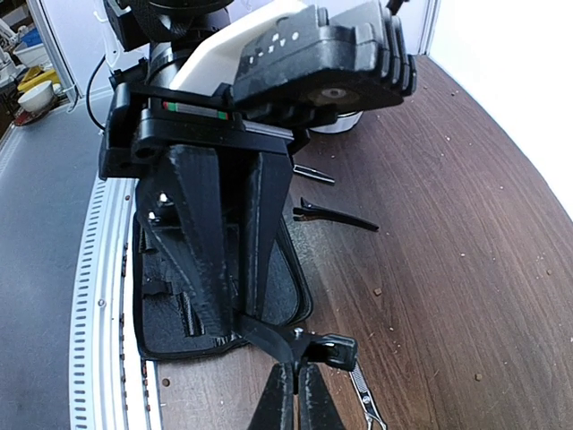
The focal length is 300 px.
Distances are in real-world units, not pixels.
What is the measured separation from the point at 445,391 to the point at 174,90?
1.208 ft

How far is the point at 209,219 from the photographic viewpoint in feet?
0.37

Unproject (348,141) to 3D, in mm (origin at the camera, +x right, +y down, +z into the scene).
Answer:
(99, -124, 507)

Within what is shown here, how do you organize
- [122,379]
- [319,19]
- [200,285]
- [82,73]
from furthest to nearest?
[82,73] → [122,379] → [200,285] → [319,19]

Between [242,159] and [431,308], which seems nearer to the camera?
[242,159]

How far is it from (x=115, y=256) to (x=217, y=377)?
0.22 metres

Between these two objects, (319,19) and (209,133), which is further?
(209,133)

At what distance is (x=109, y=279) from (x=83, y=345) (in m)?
0.10

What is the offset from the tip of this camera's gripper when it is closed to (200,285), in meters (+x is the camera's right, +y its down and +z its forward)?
(-0.041, -0.023, 0.035)

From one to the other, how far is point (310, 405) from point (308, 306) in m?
0.23

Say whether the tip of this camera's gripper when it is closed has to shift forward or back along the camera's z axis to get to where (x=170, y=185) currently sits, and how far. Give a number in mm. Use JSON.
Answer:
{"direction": "forward", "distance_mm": 19}

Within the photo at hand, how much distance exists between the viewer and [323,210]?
0.41 meters

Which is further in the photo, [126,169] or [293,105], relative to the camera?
[126,169]

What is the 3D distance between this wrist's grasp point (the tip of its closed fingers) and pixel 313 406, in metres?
0.03

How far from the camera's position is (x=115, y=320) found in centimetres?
32.4

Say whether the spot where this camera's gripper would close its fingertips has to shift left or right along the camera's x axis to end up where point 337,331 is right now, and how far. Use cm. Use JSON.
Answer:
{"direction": "right", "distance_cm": 5.0}

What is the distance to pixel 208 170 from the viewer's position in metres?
0.11

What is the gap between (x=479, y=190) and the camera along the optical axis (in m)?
0.44

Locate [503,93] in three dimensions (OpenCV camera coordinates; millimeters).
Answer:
(479, -269, 533)

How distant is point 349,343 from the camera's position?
0.10 m

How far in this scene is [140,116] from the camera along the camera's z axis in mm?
103

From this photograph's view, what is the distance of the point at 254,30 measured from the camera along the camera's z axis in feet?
0.28

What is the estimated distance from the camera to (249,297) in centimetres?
12.6

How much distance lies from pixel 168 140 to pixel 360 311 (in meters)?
0.30

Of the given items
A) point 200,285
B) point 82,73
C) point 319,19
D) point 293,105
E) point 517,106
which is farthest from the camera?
point 82,73

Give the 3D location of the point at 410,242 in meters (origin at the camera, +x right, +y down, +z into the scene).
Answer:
(0.160, 0.039, 0.387)

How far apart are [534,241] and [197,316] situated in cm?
50.2
